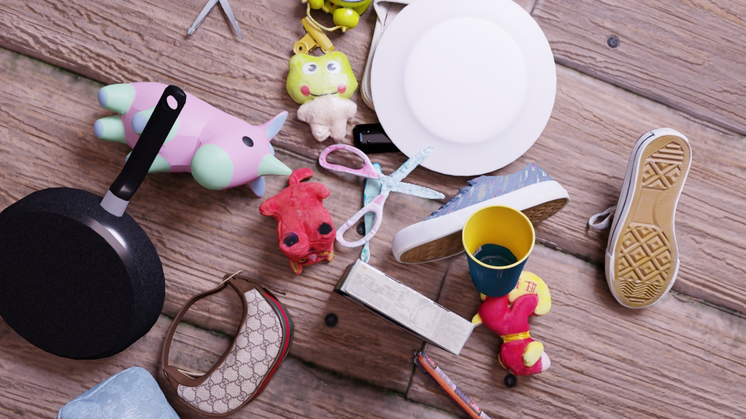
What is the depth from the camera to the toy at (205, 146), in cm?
63.9
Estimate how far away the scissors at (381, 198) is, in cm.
68.3
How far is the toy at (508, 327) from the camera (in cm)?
68.4
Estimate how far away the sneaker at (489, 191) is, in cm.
68.4
